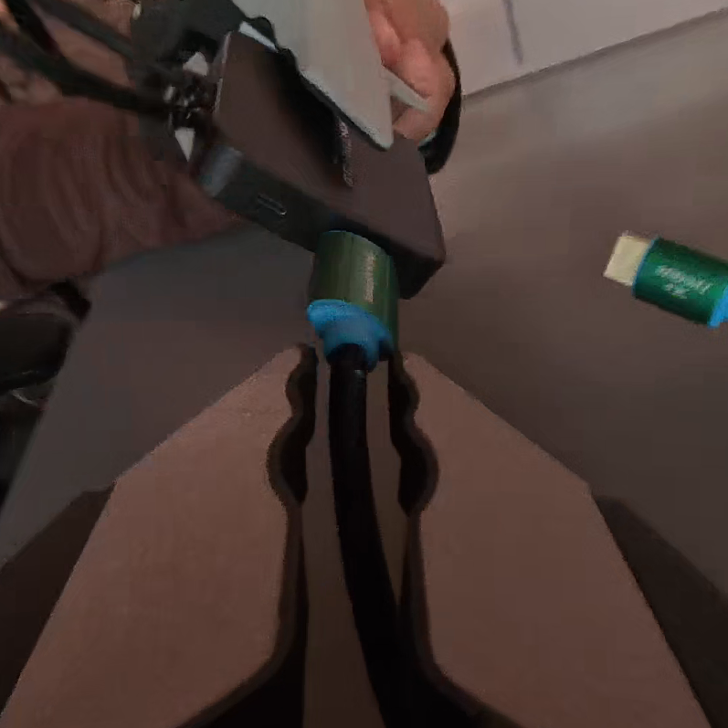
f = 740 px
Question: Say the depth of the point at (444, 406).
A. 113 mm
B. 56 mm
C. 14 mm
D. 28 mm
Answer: A

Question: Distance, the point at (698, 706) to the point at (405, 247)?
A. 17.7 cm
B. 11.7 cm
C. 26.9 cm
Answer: B

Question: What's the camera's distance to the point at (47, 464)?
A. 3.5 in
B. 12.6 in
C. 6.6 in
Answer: B

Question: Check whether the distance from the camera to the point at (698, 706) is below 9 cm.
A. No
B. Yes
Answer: B

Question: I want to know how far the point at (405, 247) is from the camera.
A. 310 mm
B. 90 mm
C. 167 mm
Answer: C

